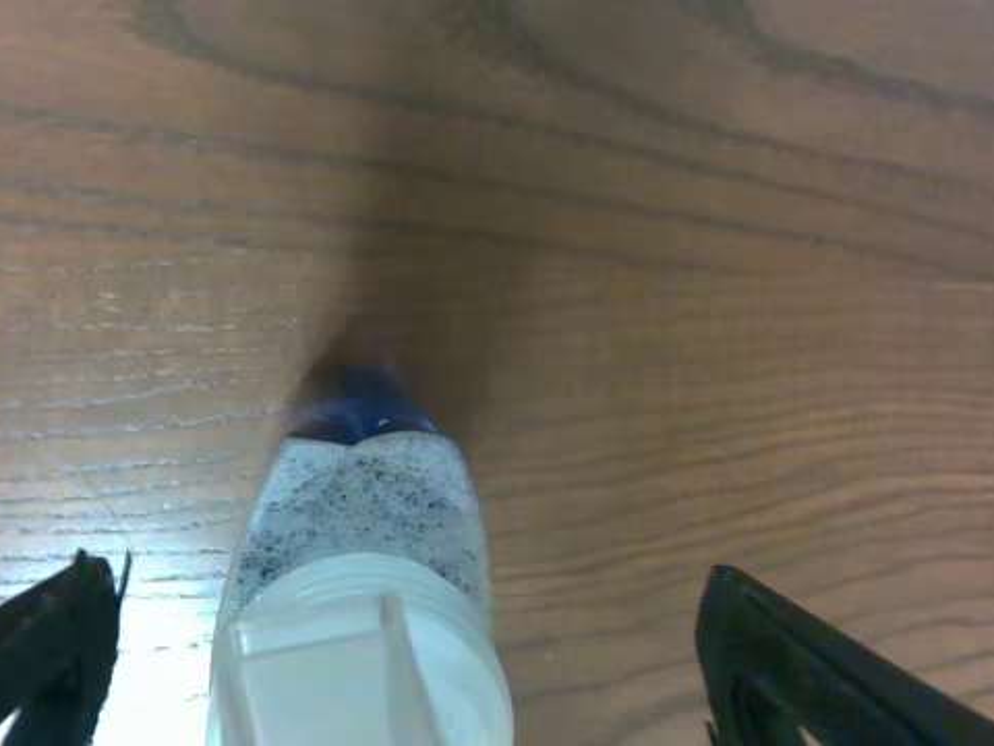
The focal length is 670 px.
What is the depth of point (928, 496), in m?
0.23
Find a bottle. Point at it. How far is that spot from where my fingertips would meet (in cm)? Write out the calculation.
Where the fingertips would meet: pixel (404, 617), depth ≈ 9.5 cm
Bottle: pixel (355, 664), depth ≈ 8.6 cm
Ahead = object depth - fingertip depth = 8.6 - 9.5 = -0.9 cm
Right of the fingertips ≈ -0.6 cm
Down from the fingertips ≈ 0.3 cm
Distance = √(ahead² + right² + down²) = √((-0.9)² + (-0.6)² + 0.3²) = 1.1 cm
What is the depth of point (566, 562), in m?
0.22
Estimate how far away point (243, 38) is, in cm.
19.4
